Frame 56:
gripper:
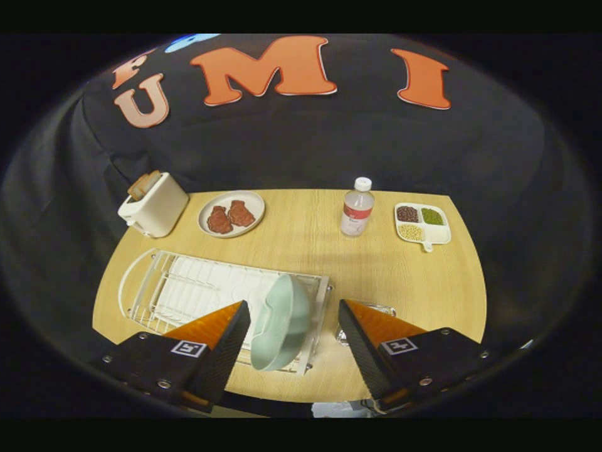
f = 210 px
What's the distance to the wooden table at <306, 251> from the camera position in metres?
~0.454 meters.
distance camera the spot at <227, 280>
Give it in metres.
~0.412 meters.
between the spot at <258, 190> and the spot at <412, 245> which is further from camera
The spot at <258, 190>.
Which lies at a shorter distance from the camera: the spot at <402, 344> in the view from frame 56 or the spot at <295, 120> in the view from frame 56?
The spot at <402, 344> in the view from frame 56.
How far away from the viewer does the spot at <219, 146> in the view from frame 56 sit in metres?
~0.518 meters.
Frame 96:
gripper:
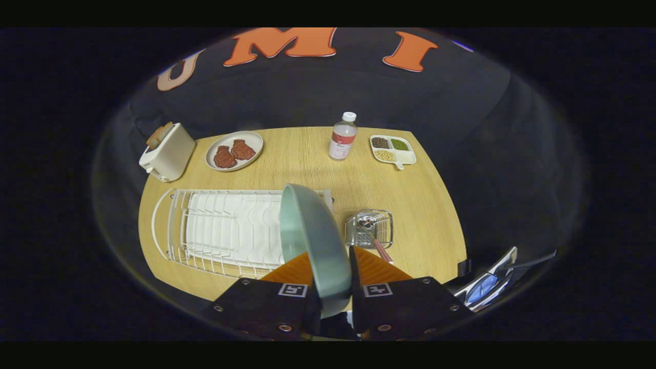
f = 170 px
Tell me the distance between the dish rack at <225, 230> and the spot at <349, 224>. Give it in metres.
~0.290 meters.
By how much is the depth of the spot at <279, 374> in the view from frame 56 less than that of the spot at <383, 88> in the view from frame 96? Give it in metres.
0.147 meters.
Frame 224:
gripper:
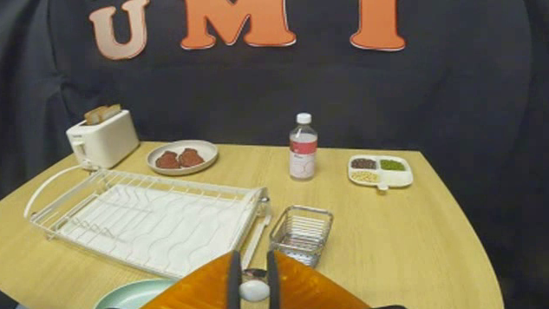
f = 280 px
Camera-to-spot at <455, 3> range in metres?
~0.544 meters.
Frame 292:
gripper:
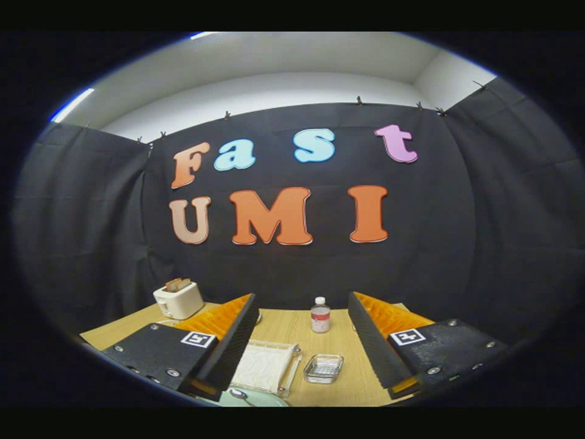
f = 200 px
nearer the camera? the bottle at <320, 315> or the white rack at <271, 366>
The white rack.
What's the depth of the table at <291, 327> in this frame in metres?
~0.560 meters.
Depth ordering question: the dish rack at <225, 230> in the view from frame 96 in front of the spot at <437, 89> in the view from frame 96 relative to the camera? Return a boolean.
True
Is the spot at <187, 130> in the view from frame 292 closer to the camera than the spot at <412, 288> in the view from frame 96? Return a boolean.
False
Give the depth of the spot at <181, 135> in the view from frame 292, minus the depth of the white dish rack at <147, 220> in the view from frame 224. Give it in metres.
0.413 meters.
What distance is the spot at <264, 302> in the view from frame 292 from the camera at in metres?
~0.762 meters.
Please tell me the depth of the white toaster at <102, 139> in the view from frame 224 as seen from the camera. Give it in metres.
~0.642 meters.
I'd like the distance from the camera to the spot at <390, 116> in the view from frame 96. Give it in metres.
~0.539 meters.
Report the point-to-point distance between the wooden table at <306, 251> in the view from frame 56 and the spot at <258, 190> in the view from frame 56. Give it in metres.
~0.279 meters.
